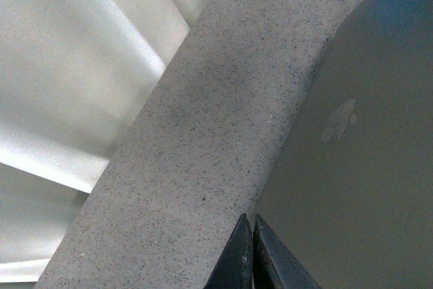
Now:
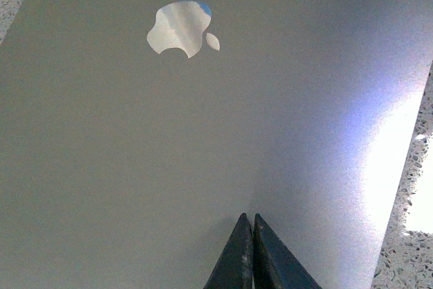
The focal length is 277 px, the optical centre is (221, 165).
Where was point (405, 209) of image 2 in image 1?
out of view
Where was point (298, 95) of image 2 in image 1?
out of view
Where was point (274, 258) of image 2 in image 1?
on the gripper
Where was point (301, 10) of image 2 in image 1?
out of view
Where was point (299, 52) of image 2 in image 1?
out of view
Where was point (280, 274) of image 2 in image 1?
on the gripper
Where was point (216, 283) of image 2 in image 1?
on the gripper
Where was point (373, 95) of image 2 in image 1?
out of view
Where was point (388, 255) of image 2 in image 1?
out of view
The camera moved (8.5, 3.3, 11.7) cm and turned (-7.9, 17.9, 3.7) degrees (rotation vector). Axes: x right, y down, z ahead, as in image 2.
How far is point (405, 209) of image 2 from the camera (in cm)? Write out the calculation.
Match in image 1: out of view, so can't triangulate
Depth by eye ≈ 11.5 cm
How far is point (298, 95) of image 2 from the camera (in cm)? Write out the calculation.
Match in image 1: out of view, so can't triangulate
Depth by eye ≈ 10.4 cm
